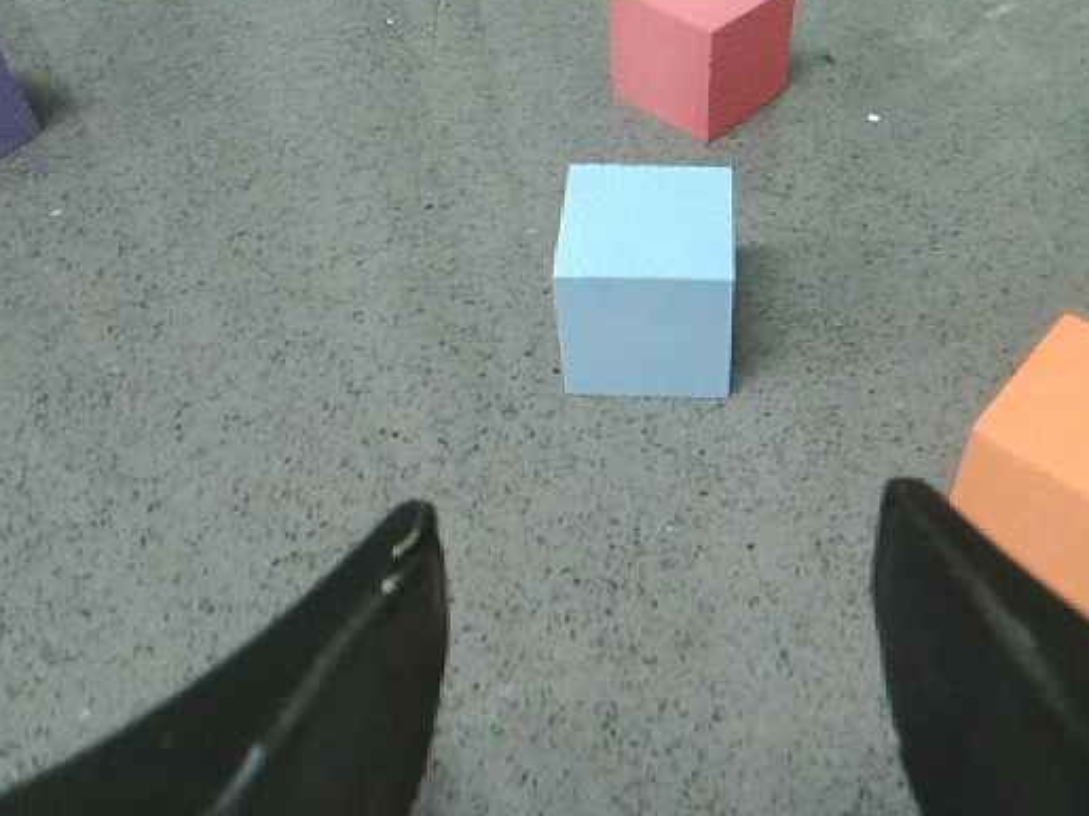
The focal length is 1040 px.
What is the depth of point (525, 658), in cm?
30.9
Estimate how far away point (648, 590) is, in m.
0.32
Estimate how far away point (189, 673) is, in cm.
30.7
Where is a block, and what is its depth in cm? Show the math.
Pixel: (703, 22)
Opposite edges: (611, 33), (788, 50)
Apparent size = √((788 - 611)² + (50 - 33)²) = 178 px
True size ≈ 8.4 cm
Depth = focal length × true size / apparent size = 1040 × 8.4 / 178 = 49.1 cm
